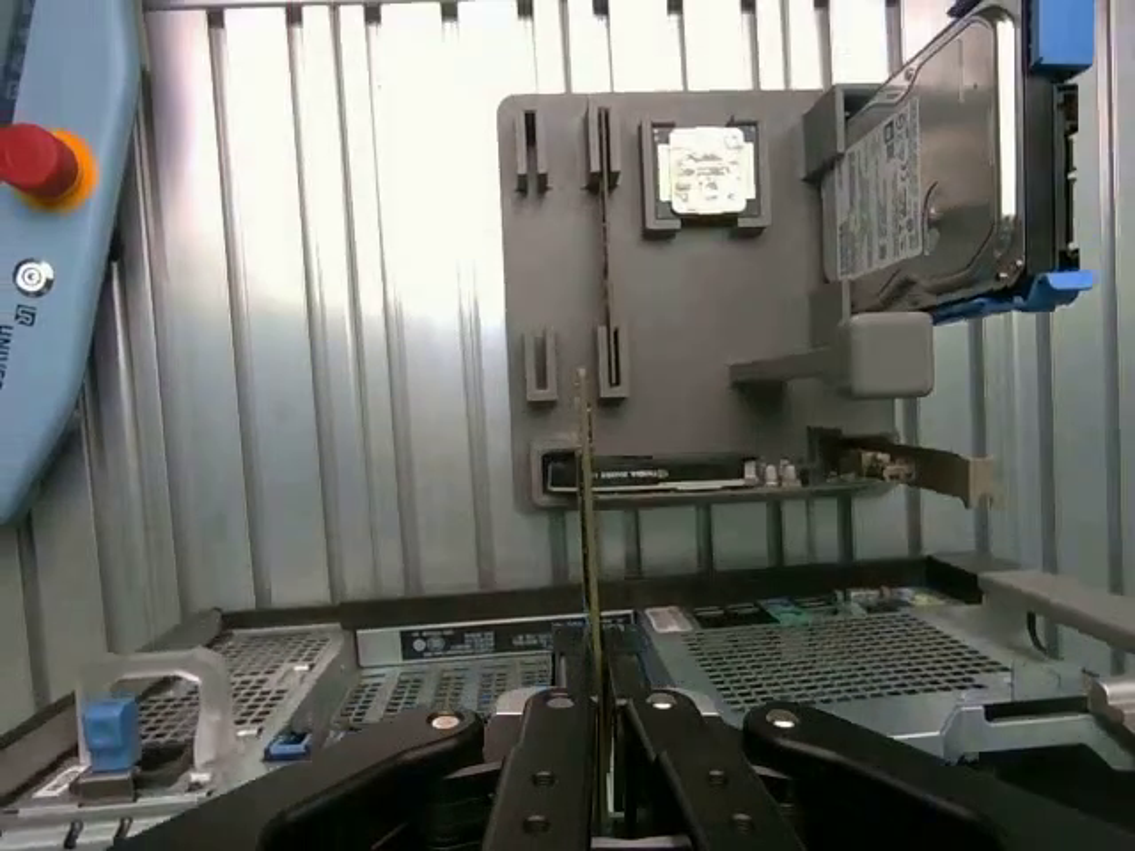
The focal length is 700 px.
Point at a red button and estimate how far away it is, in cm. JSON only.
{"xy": [38, 160], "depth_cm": 29.8}
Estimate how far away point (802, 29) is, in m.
0.374
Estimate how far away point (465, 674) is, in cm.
34.0
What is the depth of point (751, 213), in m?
0.356
